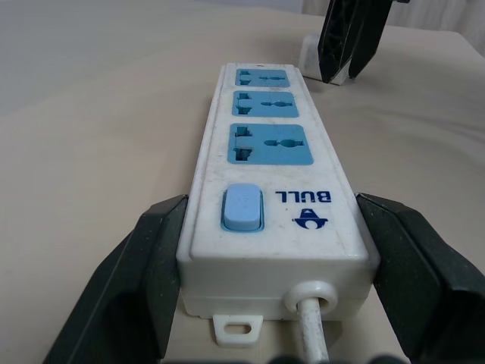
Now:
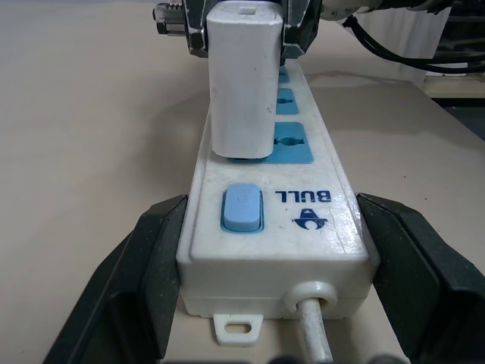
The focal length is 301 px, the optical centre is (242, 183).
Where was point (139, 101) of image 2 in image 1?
hidden
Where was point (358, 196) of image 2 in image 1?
on the gripper
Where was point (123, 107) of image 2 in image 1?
hidden
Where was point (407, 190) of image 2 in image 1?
out of view
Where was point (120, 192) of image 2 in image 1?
hidden
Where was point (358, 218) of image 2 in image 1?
moved
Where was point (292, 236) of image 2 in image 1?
moved
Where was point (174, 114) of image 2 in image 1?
hidden
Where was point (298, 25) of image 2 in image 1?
out of view
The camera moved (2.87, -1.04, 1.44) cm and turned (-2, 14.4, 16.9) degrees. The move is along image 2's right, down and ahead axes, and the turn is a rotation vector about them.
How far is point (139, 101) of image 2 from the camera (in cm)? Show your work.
Same point in image 1: hidden, so can't triangulate
Depth ~ 22.1 cm
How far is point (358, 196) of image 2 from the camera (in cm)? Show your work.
Same point in image 1: it moves with the camera, so can't triangulate
Depth ~ 10.2 cm
